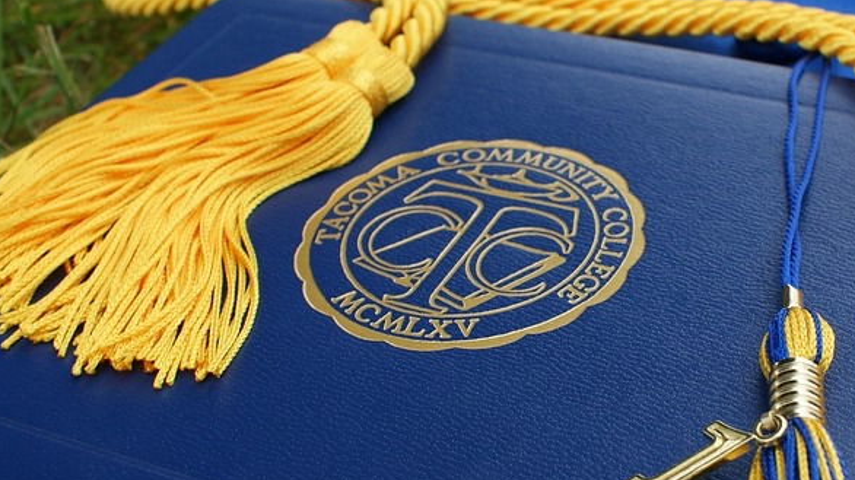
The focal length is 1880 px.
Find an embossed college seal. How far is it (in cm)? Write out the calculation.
Location: (469, 242)
Opposite edges: (298, 269), (645, 218)
Size in pixels = √((645 − 298)² + (269 − 218)²) = 351 px
Physical size ≈ 6.6 cm
Depth = focal length × physical size / size in pixels = 1880 × 6.6 / 351 = 35.4 cm
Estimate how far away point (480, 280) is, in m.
0.342
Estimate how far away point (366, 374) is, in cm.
32.7
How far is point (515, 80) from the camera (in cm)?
39.0
